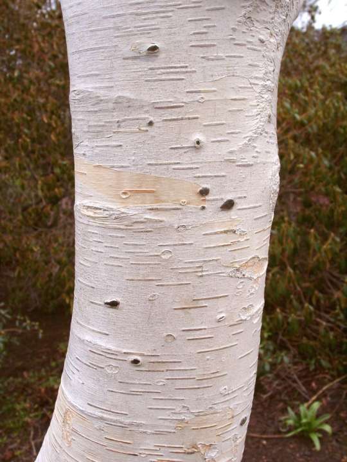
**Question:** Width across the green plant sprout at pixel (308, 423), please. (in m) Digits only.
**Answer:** 0.200

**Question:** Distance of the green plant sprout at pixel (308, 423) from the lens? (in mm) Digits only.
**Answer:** 2820

